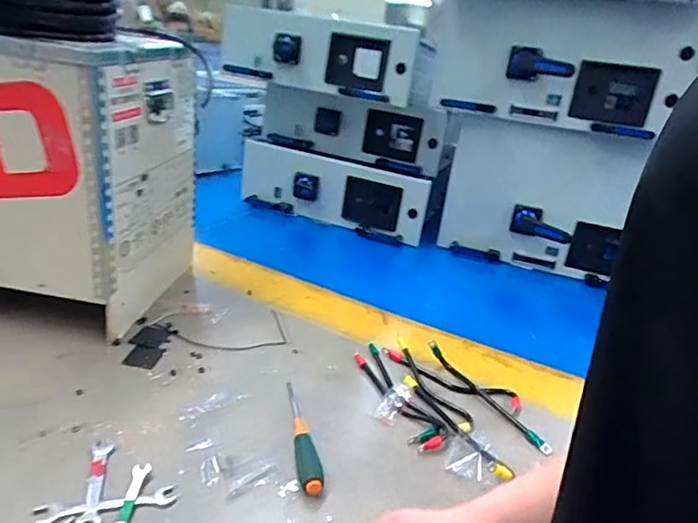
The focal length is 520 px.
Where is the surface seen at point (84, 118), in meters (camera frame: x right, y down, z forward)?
(-0.368, -0.198, 0.730)

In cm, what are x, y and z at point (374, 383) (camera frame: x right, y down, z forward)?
(4.2, 19.9, 85.8)

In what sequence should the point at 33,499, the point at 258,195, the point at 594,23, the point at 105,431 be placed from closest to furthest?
the point at 33,499, the point at 105,431, the point at 594,23, the point at 258,195

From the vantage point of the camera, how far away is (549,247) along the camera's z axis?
4.527 ft

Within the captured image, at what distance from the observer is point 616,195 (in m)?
1.233

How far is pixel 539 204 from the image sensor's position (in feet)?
4.315

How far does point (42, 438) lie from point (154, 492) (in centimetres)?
18.3

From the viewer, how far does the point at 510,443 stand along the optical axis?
76.7 cm

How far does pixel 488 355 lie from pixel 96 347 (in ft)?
2.262

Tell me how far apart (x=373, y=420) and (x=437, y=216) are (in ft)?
2.927

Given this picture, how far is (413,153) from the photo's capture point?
1.506 metres

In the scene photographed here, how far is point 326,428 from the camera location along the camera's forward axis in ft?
2.420

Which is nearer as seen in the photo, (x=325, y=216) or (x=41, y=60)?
(x=41, y=60)

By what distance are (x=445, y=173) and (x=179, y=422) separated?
1.070 meters

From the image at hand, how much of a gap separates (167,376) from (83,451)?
0.564ft

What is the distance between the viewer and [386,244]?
1427 millimetres

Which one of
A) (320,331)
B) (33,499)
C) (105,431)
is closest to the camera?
(33,499)

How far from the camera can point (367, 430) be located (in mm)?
753

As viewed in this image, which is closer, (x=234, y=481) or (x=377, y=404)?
(x=234, y=481)

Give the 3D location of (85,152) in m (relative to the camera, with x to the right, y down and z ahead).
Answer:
(-0.371, -0.154, 0.738)

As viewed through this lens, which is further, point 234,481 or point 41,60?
point 41,60

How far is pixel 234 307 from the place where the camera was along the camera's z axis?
1021 millimetres

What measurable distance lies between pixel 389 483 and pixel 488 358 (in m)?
0.384
